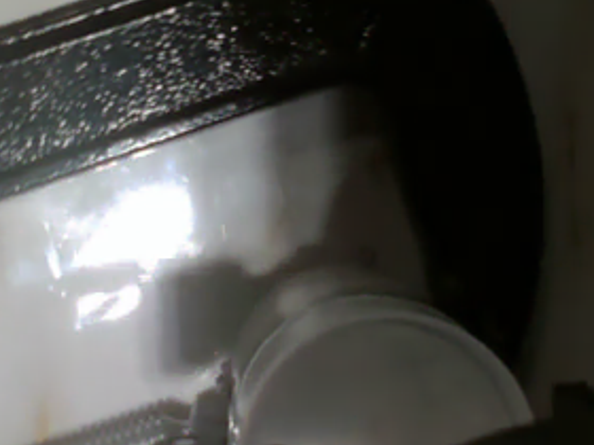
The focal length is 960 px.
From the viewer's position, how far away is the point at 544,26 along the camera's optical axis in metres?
0.290

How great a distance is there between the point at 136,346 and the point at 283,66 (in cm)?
9.4

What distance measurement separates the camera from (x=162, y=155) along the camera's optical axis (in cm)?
28.4

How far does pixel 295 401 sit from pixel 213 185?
3.61 inches

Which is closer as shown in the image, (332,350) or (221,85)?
(332,350)

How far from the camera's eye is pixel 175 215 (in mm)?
286

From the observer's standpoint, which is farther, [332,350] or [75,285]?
[75,285]

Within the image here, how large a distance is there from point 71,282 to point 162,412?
0.047 meters

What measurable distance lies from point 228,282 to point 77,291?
45 mm

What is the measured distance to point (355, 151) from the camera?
0.288 m

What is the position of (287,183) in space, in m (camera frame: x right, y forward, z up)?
(-0.003, 0.288, 0.012)

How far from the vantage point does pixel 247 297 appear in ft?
0.949

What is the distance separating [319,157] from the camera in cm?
28.8

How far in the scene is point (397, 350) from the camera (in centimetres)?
21.4

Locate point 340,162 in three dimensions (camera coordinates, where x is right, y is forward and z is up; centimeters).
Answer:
(1.3, 28.8, 1.8)

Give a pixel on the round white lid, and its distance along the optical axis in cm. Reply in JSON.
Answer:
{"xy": [380, 388], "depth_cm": 21.5}

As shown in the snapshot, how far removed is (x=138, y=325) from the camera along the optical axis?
287 mm
